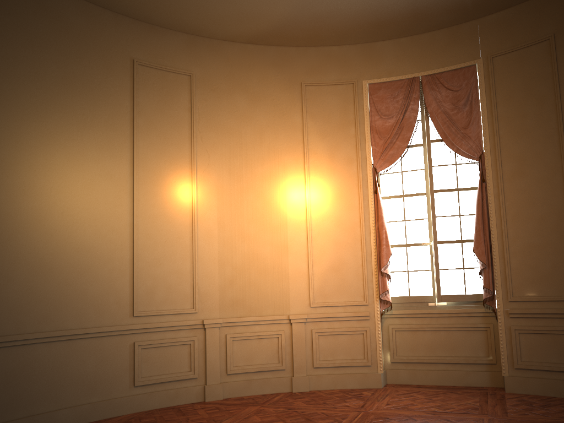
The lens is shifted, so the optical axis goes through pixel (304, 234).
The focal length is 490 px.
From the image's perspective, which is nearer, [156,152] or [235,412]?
[235,412]

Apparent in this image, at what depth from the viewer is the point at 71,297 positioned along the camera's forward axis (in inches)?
184

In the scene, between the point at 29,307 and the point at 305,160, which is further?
the point at 305,160

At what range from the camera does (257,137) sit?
600cm

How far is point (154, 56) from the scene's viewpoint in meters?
5.57

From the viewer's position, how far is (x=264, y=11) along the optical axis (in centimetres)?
543

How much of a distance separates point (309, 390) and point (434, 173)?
9.79ft

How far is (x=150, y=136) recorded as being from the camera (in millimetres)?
5430

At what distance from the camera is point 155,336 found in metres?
5.22

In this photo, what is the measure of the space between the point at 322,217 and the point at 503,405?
2824 millimetres

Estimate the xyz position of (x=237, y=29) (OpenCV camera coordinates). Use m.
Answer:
(-0.79, -2.42, 5.77)

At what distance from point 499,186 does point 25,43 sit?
5.01 m

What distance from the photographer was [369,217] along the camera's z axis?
597 centimetres

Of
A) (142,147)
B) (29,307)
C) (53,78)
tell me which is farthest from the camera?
(142,147)

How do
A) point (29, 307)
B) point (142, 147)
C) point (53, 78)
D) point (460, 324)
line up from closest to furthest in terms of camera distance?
point (29, 307) → point (53, 78) → point (142, 147) → point (460, 324)

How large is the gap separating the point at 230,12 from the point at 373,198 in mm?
2670

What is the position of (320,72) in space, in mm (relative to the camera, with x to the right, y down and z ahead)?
(200, -2047, 6207)

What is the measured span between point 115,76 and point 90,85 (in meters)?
0.32

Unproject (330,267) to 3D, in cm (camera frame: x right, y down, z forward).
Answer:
(31, 40, 593)

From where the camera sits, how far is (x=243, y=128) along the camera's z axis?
5964mm

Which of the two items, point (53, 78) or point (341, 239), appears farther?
point (341, 239)

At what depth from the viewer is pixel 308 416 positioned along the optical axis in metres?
4.57

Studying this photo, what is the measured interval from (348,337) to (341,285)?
0.62 metres
